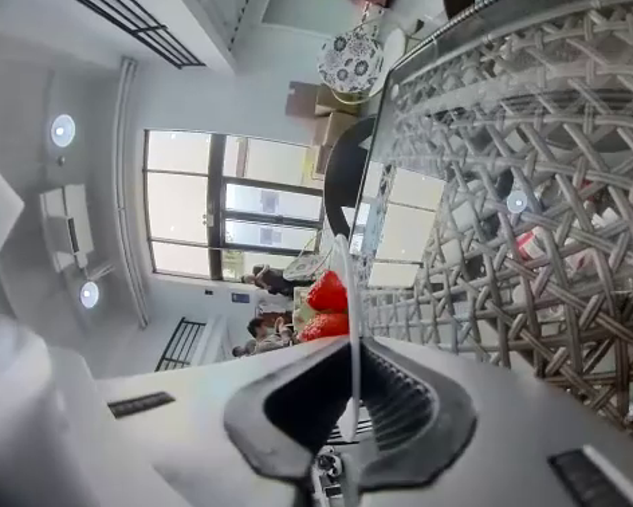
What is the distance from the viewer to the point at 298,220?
3.986 meters

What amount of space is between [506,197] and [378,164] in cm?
27.0

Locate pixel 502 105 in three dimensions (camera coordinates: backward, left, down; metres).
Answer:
(-0.096, -0.146, -0.121)

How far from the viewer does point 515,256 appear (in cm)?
9.9

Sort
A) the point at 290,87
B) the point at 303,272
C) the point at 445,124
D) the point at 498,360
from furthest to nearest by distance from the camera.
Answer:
the point at 290,87, the point at 303,272, the point at 445,124, the point at 498,360

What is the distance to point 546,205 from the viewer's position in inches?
2.91

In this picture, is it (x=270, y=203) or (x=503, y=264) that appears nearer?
(x=503, y=264)

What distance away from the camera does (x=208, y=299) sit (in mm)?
4226

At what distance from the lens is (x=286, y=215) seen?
154.75 inches

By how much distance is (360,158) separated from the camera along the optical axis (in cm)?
71.9

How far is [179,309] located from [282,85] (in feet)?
15.900

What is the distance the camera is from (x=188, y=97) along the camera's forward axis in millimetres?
2669

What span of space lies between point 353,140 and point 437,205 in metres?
0.606

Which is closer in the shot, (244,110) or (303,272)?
(303,272)

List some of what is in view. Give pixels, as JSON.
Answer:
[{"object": "plate", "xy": [348, 286]}]

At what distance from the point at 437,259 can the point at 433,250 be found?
0.48 inches

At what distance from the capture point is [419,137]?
0.734ft

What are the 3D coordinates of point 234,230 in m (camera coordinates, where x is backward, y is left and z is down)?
(-4.006, 1.646, -0.443)
